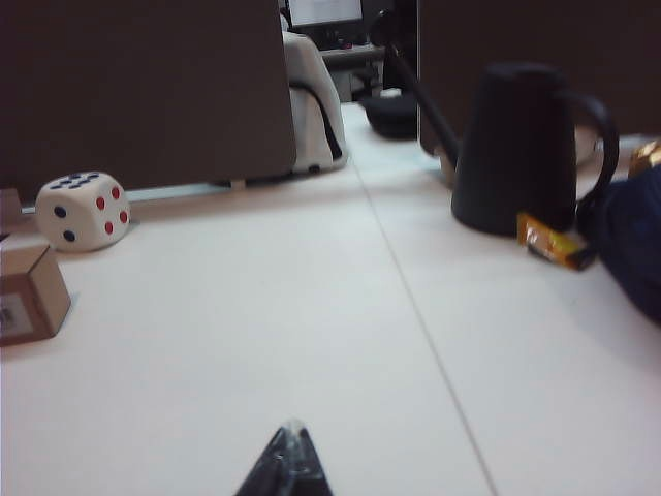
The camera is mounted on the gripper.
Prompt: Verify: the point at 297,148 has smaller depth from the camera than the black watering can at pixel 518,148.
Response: no

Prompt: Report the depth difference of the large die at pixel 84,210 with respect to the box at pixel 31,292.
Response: about 15.9 centimeters

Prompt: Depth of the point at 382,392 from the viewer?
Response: about 34.1 centimeters

